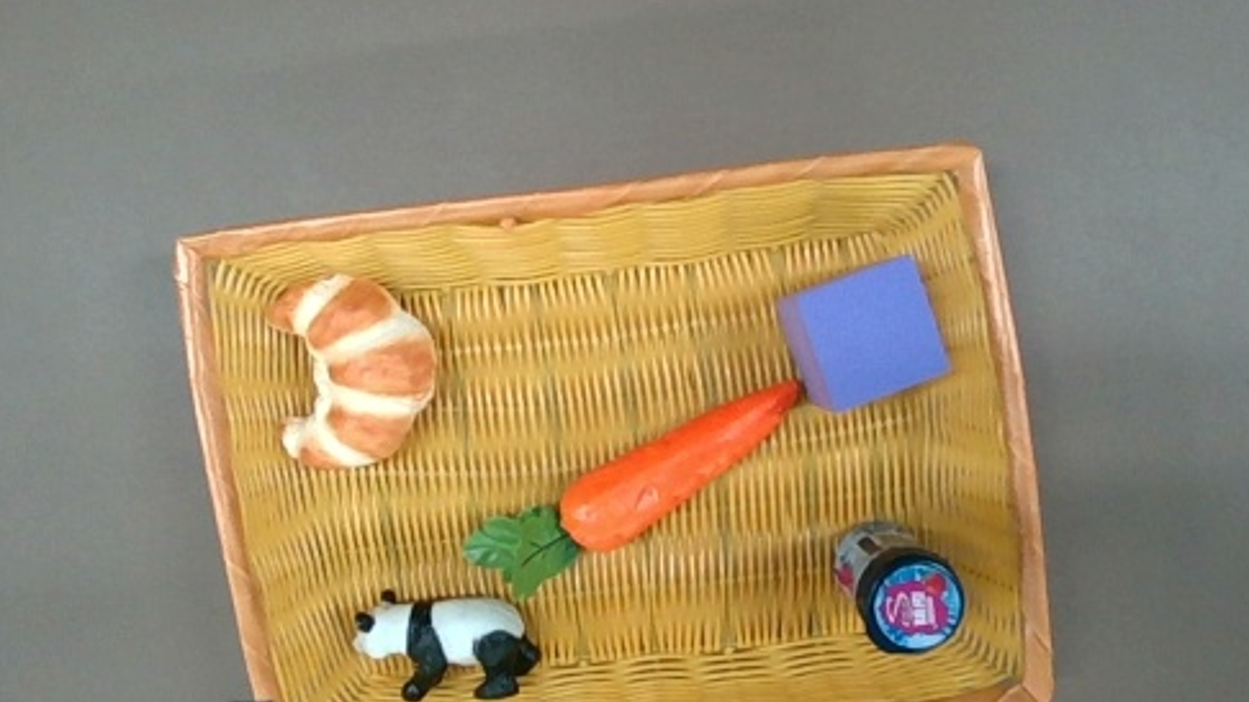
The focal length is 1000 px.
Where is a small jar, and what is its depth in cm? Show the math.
Position in the image: (903, 590)
Endpoints: (858, 607), (942, 561)
Apparent size = sqrt((942 - 858)^2 + (607 - 561)^2) = 96 px
Physical size: about 4.4 cm
Depth = focal length * physical size / apparent size = 1000 * 4.4 / 96 = 45.8 cm
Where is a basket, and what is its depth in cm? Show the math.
Position in the image: (594, 315)
Endpoints: (217, 518), (1026, 422)
Apparent size = sqrt((1026 - 217)^2 + (518 - 422)^2) = 815 px
Physical size: about 40.1 cm
Depth = focal length * physical size / apparent size = 1000 * 40.1 / 815 = 49.2 cm
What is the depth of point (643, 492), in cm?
51.8
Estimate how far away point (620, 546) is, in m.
0.543
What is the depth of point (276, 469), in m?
0.526
